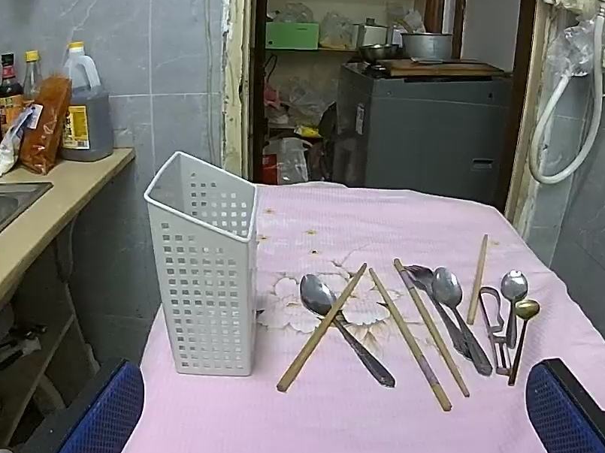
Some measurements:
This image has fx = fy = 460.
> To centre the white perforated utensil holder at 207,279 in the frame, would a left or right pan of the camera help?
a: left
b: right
a: left
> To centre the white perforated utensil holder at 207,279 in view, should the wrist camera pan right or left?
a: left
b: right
a: left
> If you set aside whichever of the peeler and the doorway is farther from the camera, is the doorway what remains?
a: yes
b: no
b: no
